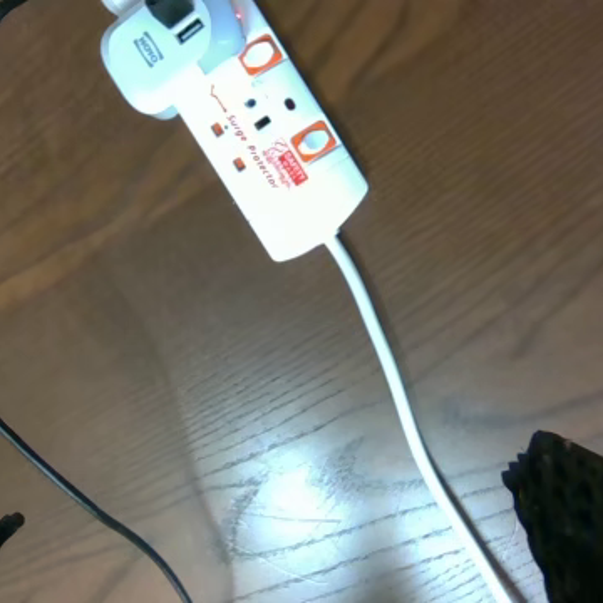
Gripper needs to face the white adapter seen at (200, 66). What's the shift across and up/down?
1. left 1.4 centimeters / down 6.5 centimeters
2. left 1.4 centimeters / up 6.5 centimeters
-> 2
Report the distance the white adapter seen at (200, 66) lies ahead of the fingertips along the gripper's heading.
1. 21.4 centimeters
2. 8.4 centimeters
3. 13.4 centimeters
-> 1
